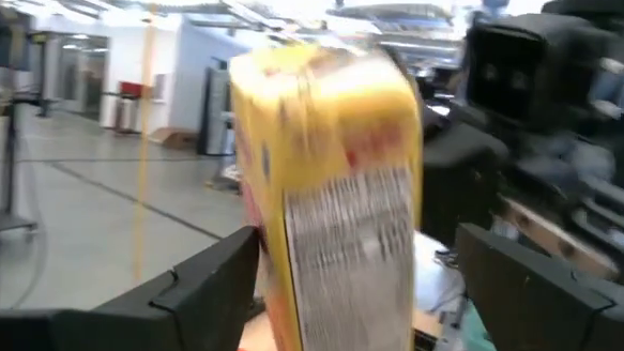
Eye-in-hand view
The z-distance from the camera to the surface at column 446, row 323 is 64 cm.
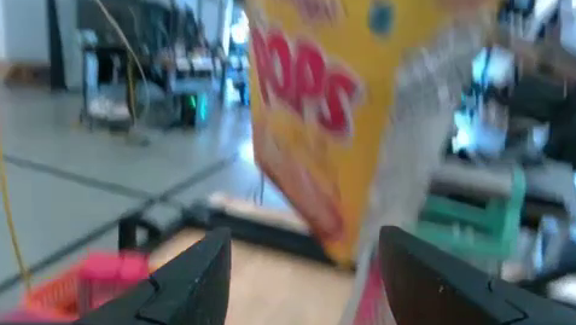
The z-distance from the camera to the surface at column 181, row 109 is 475 cm.
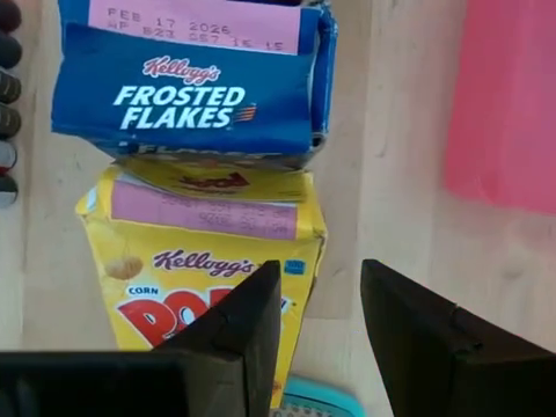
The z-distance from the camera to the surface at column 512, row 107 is 23 cm.
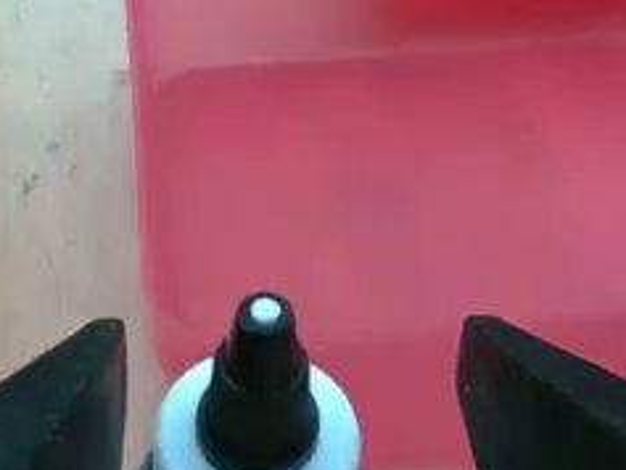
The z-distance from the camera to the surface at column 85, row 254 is 25 cm.
